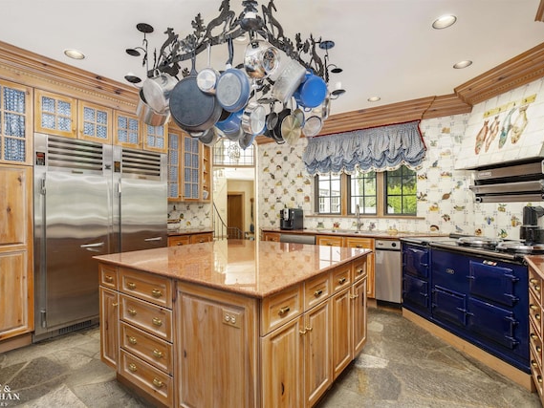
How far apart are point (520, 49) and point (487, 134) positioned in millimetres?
846

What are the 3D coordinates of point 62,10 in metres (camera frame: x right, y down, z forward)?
(-1.43, -1.32, 2.09)

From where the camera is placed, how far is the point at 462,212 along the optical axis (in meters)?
3.86

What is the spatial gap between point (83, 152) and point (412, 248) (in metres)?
3.64

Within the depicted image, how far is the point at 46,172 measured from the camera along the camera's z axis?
283 centimetres

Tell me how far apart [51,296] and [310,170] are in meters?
3.76

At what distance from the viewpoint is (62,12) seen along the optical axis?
212 centimetres

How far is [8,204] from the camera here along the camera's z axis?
2.63m

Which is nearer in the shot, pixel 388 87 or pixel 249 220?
pixel 388 87

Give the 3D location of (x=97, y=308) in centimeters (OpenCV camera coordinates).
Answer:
(-184, 110, 325)

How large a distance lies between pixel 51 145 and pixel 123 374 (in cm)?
218

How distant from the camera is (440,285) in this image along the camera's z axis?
3066 mm

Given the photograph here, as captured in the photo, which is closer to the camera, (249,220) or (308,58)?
(308,58)

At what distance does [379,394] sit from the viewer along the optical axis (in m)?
2.11

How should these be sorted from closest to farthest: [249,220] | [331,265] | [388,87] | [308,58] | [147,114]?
[331,265] < [147,114] < [308,58] < [388,87] < [249,220]

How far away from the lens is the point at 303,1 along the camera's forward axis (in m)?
2.04

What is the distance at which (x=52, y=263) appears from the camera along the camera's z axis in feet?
9.45

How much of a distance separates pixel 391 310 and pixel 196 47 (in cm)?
360

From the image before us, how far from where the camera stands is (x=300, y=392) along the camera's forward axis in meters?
1.66

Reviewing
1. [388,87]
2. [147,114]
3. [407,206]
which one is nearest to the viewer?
[147,114]

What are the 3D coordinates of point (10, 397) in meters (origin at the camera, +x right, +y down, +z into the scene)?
(-1.73, 1.28, 2.02)

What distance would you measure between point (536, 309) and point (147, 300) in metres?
2.40

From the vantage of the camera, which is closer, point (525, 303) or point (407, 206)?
point (525, 303)
